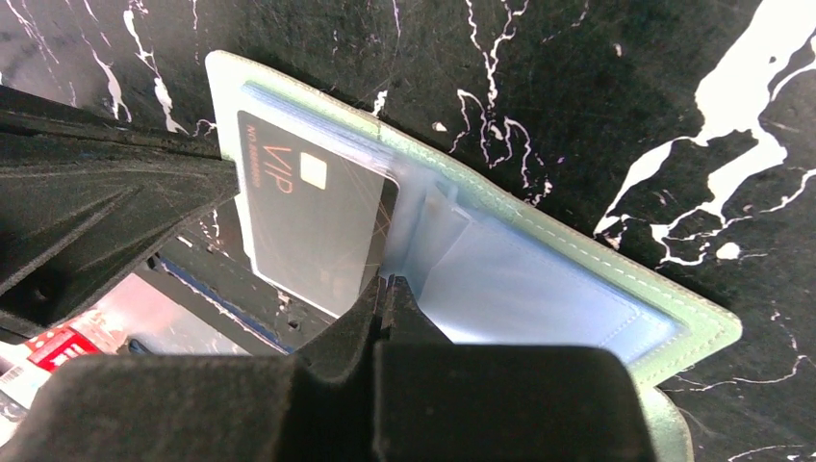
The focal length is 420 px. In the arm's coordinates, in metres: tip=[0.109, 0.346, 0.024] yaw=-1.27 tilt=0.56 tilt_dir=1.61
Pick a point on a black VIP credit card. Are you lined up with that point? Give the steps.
Black VIP credit card: pixel (321, 201)
Spot straight below the gripper: (400, 267)
Error right in the picture: about -0.025 m
Error up in the picture: about 0.029 m
Picture right, in the arm's axes = (cos(yaw), sin(yaw)) = (cos(-1.27), sin(-1.27)) = (0.296, -0.955)
Picture up, in the arm's axes = (-sin(yaw), cos(yaw)) = (0.955, 0.296)
Move = error right * picture right + error up * picture up = -0.025 * (0.296, -0.955) + 0.029 * (0.955, 0.296) = (0.020, 0.032) m
Target = tip + move = (0.109, 0.346) + (0.020, 0.032) = (0.129, 0.378) m
Distance to move = sqrt(0.020^2 + 0.032^2) = 0.038 m
Lined up (within 0.02 m)? 0.038 >= 0.02, so no
